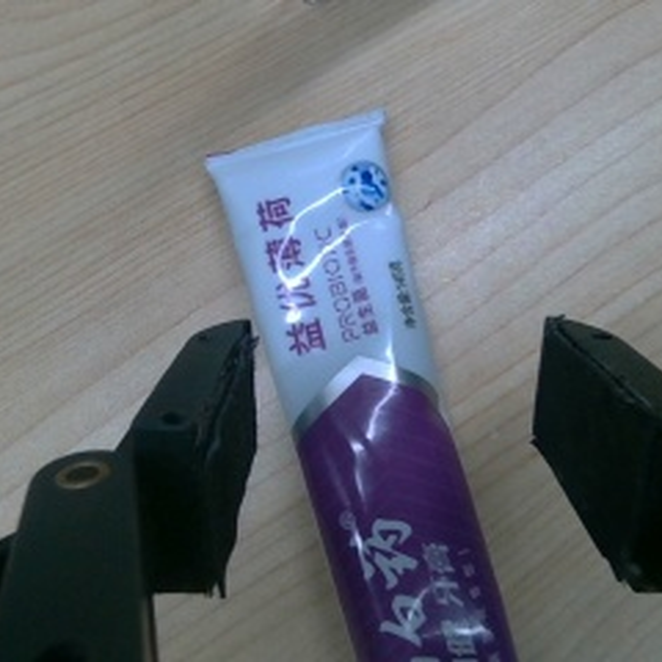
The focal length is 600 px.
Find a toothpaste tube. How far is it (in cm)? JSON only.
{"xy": [302, 186], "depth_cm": 14.2}
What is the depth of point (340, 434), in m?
0.128
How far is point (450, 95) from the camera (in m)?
0.156
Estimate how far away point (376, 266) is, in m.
0.138
